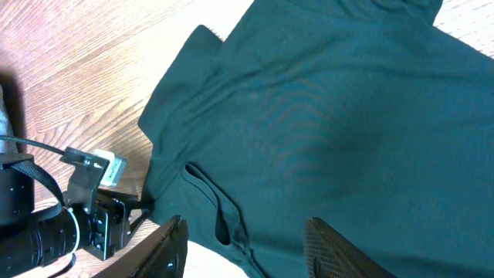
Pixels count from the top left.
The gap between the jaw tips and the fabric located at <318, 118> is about 24.9 centimetres.
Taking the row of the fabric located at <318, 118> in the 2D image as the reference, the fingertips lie below it.
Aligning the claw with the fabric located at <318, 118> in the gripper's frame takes 9.2 centimetres right and 3.8 centimetres down.
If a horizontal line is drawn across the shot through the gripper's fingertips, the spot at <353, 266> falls below it.
